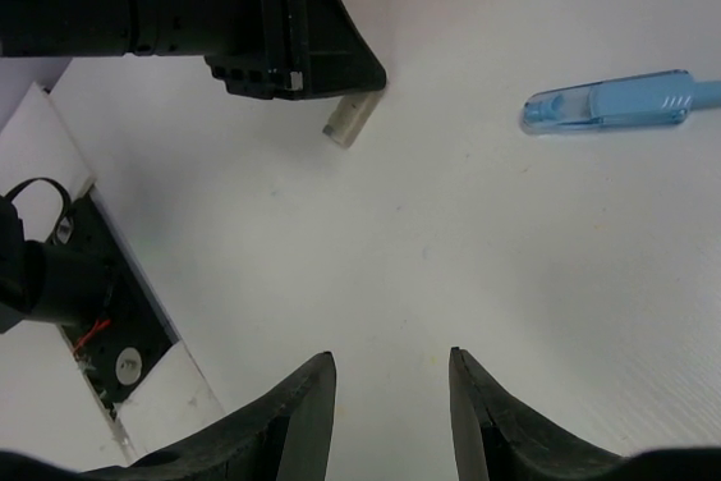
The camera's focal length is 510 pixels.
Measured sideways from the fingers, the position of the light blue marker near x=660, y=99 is 131 millimetres to the right.
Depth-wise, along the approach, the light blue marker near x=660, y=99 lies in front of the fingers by 155 millimetres.
